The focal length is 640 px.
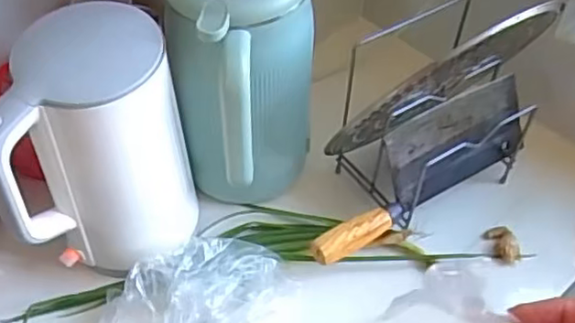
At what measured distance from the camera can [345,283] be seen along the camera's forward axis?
2.195 feet

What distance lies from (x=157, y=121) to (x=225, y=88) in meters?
0.065

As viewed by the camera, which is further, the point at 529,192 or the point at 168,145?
the point at 529,192

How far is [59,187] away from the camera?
56.7 cm

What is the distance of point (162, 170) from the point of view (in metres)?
0.580

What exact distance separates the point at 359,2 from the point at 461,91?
0.320m

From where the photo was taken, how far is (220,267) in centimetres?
61.6

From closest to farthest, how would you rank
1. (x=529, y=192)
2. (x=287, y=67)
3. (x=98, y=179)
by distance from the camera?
(x=98, y=179)
(x=287, y=67)
(x=529, y=192)

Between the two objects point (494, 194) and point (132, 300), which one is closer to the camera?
point (132, 300)

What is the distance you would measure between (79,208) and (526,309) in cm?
41.1

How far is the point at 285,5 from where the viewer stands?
569 millimetres

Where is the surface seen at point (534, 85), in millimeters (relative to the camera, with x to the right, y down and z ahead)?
(297, -91, 818)

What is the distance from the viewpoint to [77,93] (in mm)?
497

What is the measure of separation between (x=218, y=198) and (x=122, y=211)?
0.146 meters

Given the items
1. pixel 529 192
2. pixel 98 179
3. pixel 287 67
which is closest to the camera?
pixel 98 179

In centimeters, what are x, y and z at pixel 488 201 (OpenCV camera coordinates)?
(23.1, 4.8, 76.7)

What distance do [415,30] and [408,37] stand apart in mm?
11

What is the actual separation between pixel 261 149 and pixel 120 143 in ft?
0.570

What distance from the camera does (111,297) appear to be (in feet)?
2.054

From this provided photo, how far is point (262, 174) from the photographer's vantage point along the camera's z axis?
0.681m

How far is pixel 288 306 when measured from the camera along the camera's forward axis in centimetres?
66.0

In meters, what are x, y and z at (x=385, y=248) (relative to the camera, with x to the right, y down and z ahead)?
(0.103, 0.094, 0.694)
